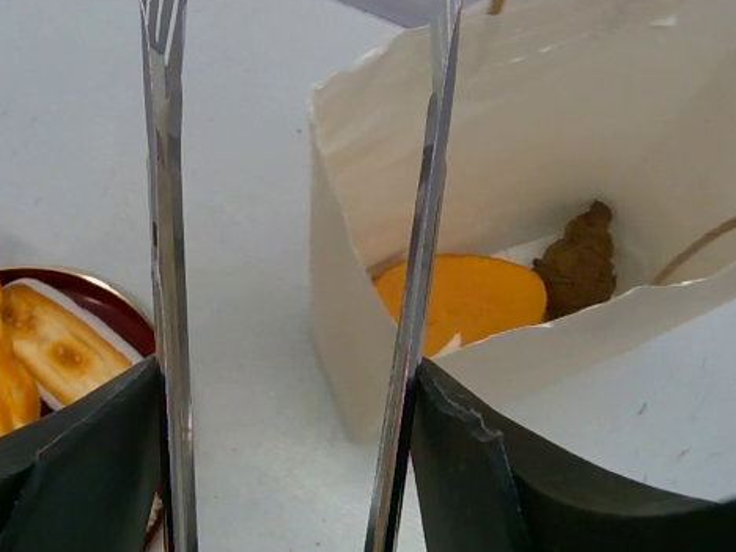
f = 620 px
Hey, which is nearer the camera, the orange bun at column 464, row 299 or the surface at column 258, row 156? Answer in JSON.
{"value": "orange bun at column 464, row 299"}
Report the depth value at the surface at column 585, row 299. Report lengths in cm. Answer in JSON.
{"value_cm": 51.7}
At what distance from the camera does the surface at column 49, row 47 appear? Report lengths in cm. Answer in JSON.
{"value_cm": 63.7}
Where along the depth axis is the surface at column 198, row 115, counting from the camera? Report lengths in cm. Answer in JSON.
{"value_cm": 61.4}
